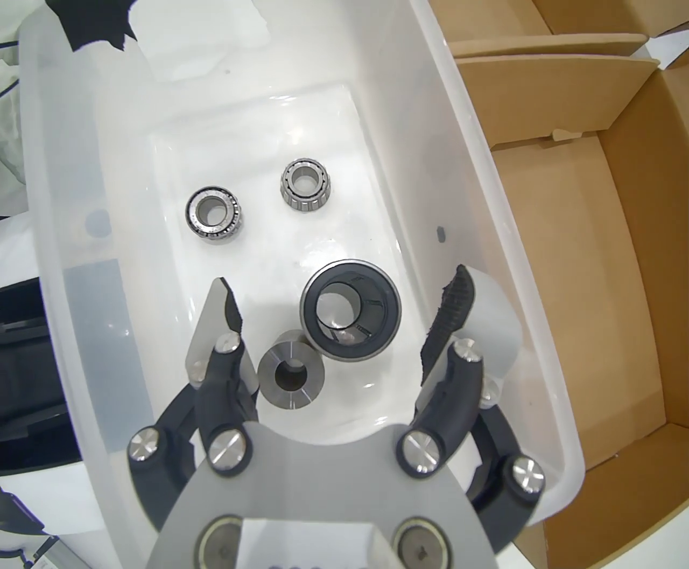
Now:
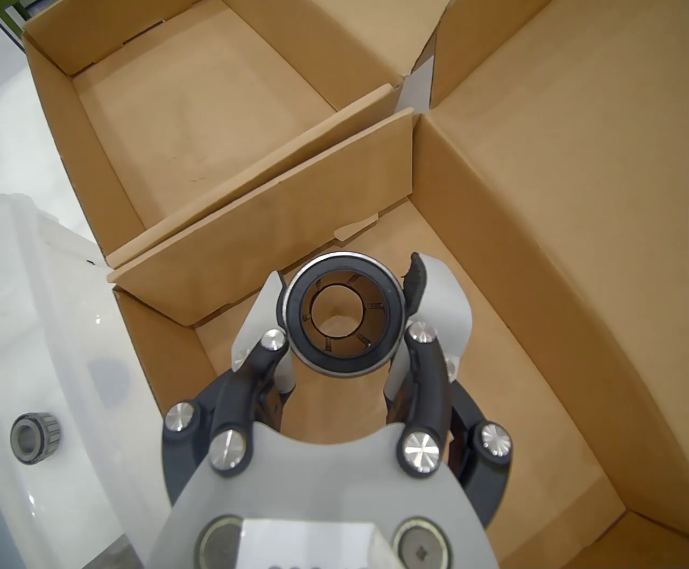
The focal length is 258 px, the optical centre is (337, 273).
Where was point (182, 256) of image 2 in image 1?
[481, 80]
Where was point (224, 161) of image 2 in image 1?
[453, 31]
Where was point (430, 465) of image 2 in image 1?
on the gripper
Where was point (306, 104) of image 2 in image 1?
[530, 18]
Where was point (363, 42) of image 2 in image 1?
out of view
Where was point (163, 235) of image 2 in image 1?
[481, 53]
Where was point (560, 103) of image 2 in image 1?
out of view
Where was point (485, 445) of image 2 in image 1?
on the gripper
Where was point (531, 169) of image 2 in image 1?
out of view
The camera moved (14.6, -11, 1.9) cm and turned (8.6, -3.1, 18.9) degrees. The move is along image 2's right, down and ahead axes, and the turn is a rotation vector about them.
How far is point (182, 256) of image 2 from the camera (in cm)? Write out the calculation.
Match in image 1: (481, 80)
Lens distortion: too large to triangulate
Estimated depth ≈ 14.5 cm
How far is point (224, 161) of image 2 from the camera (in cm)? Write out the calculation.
Match in image 1: (453, 31)
Lens distortion: too large to triangulate
Estimated depth ≈ 22.4 cm
